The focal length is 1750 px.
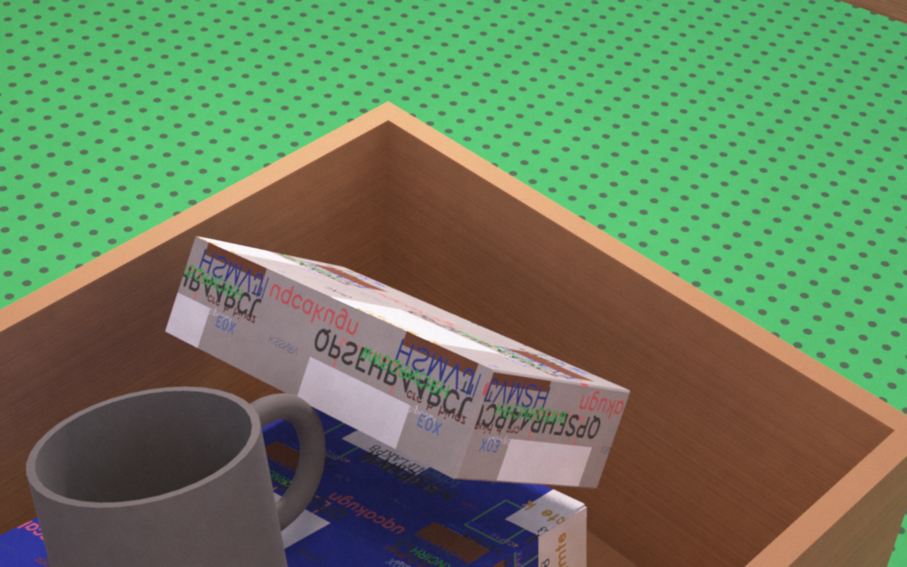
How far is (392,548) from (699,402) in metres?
0.156

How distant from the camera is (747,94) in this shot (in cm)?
115.9

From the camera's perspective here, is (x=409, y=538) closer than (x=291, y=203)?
Yes

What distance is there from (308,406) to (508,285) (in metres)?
0.180

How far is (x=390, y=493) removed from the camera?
2.358ft

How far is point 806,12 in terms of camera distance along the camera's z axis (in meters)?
1.244

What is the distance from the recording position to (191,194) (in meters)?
1.041

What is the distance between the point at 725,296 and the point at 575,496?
0.669 ft

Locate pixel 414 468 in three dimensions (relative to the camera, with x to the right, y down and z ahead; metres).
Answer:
(-0.016, 0.078, 0.736)

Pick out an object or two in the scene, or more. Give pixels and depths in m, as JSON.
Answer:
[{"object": "mug", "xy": [164, 461], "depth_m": 0.650}]

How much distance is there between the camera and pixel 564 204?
1.056 metres

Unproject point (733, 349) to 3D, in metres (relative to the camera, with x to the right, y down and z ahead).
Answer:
(0.116, 0.027, 0.723)

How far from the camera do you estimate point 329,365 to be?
0.653 m

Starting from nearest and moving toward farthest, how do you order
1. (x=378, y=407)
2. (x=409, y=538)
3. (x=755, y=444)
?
(x=378, y=407) < (x=409, y=538) < (x=755, y=444)

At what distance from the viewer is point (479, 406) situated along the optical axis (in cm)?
60.8

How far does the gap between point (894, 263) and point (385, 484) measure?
0.432 metres

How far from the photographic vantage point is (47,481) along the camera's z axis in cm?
61.4

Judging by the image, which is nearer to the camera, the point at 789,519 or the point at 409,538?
the point at 409,538
